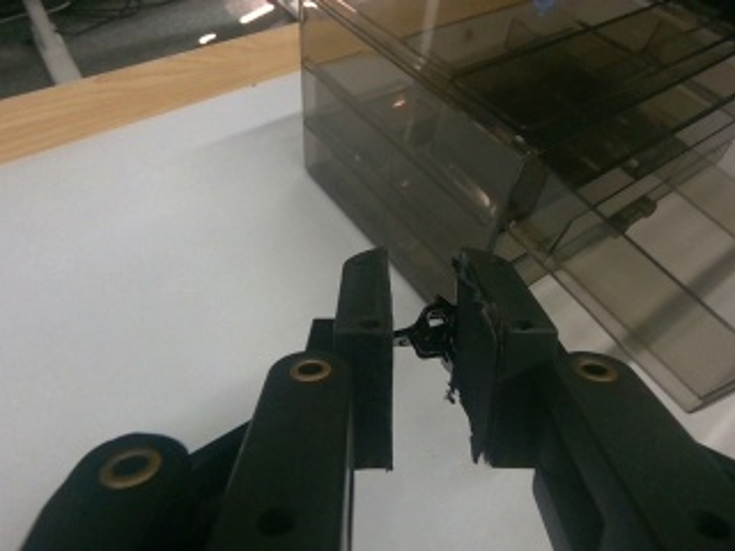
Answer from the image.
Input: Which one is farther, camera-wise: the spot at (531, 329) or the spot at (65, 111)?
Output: spot at (65, 111)
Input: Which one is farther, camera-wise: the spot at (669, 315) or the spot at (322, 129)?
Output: spot at (322, 129)
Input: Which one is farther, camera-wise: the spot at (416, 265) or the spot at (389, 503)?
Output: spot at (416, 265)
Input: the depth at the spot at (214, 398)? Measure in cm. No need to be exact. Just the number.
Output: 20
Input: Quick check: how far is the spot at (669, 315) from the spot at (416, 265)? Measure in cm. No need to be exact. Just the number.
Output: 11
